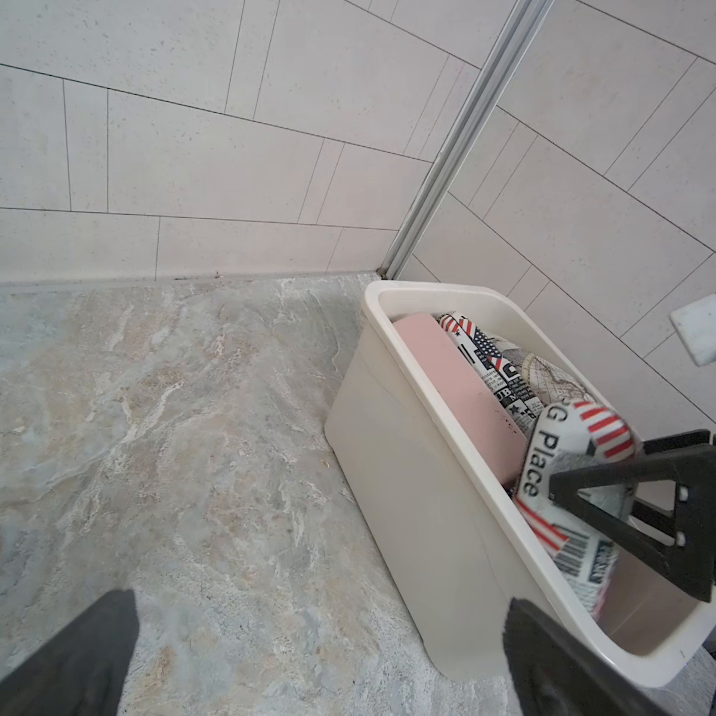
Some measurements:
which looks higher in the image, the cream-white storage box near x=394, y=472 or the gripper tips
The cream-white storage box near x=394, y=472
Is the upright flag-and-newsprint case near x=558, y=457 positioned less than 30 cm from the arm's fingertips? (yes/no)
Yes
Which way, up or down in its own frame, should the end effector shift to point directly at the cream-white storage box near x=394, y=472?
Down
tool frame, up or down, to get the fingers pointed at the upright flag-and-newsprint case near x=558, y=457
Down
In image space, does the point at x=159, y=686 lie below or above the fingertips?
Below
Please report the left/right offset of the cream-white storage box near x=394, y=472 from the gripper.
Right 6.1 cm
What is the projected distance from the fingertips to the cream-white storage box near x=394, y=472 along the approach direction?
22.0 cm
